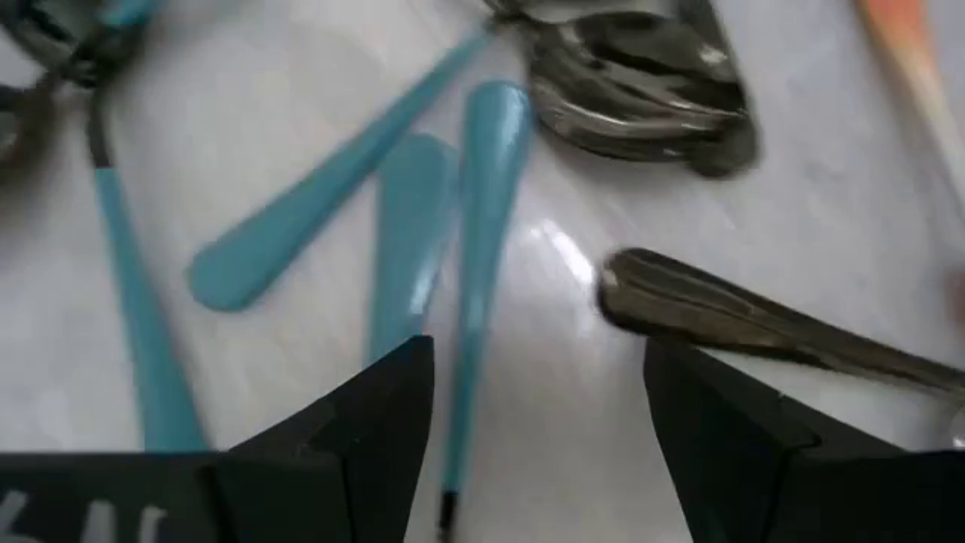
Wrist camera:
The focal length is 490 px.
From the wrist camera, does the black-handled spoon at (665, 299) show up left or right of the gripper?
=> The answer is right.
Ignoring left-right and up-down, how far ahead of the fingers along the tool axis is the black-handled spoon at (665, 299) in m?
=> It's 0.011 meters.
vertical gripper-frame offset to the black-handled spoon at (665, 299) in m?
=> Nudge it 0.009 meters up.
